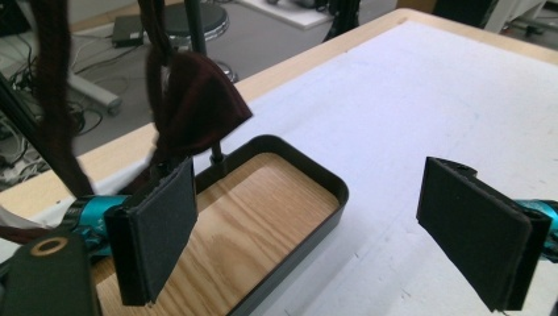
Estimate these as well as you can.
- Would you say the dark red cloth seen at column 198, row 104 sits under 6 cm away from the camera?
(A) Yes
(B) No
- (B) No
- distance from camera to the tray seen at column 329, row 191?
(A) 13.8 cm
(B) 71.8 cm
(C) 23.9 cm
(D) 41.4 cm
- (C) 23.9 cm
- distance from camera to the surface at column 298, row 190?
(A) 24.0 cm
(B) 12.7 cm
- (A) 24.0 cm
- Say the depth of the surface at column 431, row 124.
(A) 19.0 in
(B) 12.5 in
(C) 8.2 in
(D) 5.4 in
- (B) 12.5 in
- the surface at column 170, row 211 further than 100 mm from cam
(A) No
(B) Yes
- (A) No
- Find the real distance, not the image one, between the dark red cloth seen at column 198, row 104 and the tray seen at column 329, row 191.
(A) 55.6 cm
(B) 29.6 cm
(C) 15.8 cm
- (C) 15.8 cm
